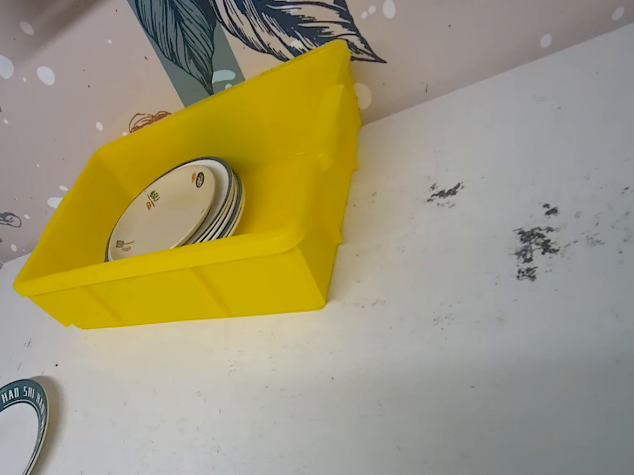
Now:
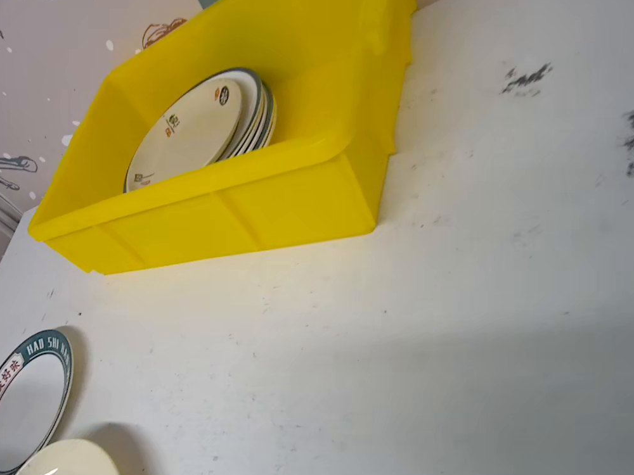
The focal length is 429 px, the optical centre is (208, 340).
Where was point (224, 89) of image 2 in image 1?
[200, 174]
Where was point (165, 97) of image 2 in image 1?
[148, 174]
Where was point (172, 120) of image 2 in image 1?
[153, 195]
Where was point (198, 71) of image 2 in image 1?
[178, 155]
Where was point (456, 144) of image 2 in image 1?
[391, 239]
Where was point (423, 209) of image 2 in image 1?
[365, 292]
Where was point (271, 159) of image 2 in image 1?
[237, 247]
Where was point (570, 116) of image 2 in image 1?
[477, 227]
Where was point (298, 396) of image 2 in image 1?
[257, 450]
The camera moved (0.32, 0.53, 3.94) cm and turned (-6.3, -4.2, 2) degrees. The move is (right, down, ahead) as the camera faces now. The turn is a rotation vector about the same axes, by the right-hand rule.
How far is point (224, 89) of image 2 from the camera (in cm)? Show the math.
Same point in image 1: (200, 174)
Lens distortion: small, but non-square pixels can throw off triangulation
Depth by eye: about 44.9 cm
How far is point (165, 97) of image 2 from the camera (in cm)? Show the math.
Same point in image 1: (148, 174)
Lens distortion: small, but non-square pixels can throw off triangulation
Depth by eye: about 53.7 cm
